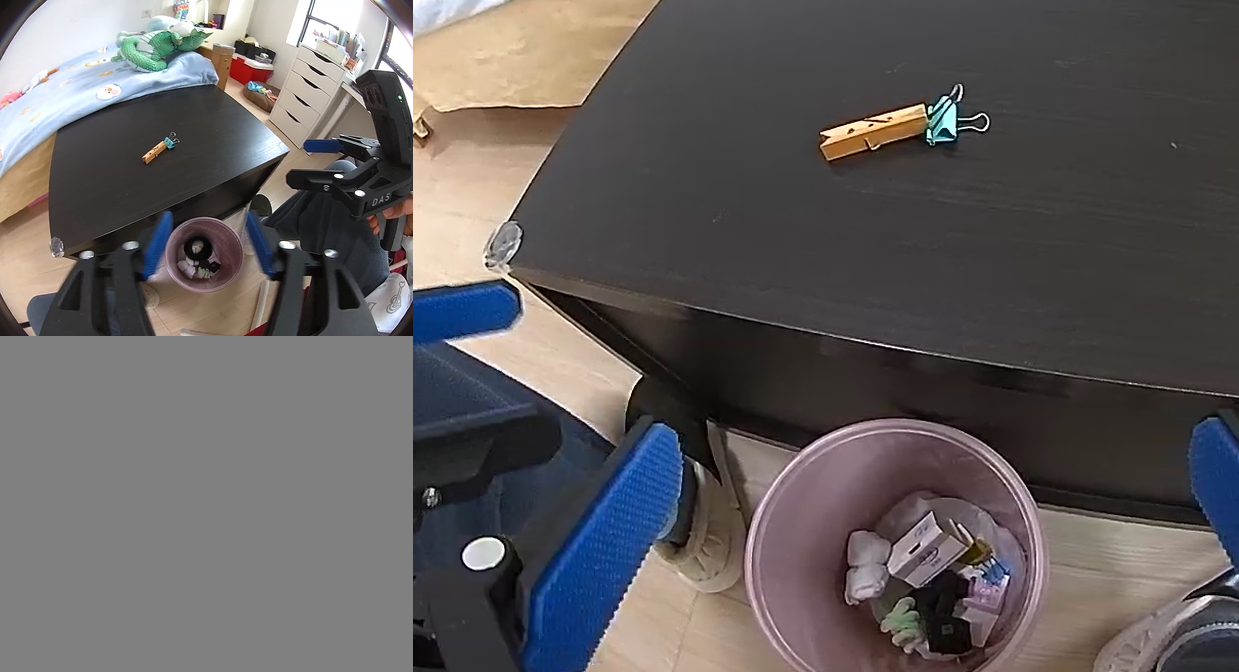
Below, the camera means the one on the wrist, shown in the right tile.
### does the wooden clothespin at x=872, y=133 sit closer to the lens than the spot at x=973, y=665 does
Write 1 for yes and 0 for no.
1

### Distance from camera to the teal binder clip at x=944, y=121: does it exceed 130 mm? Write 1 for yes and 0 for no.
1

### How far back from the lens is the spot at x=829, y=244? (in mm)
317 mm.

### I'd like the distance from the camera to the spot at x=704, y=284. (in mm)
333 mm.

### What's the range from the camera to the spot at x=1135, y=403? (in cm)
24.5 cm.

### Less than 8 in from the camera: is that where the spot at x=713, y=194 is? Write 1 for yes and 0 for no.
0

